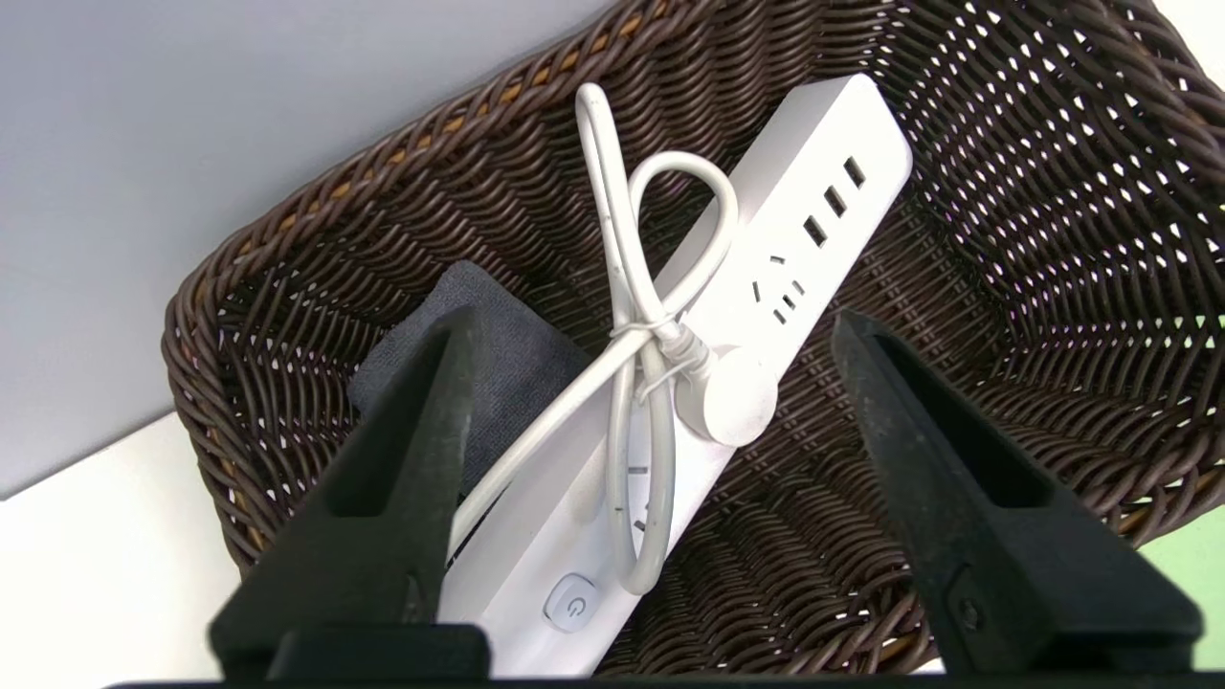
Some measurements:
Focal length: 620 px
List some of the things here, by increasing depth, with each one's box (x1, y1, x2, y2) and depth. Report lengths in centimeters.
brown wicker basket: [163, 0, 1225, 673], 21.7 cm
dark gray cloth: [348, 261, 590, 495], 21.8 cm

